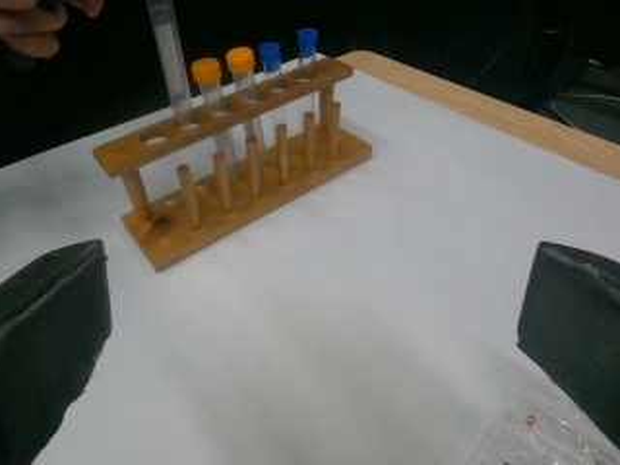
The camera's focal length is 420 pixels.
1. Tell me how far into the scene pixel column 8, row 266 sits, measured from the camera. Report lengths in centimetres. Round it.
33 cm
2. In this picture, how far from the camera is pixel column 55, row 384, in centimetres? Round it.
6 cm
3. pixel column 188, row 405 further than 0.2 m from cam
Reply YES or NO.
YES
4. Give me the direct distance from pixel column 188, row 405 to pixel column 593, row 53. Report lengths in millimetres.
2234 mm
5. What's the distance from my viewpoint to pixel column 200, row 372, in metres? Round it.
0.26 m
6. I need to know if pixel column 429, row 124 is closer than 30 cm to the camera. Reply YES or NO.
NO
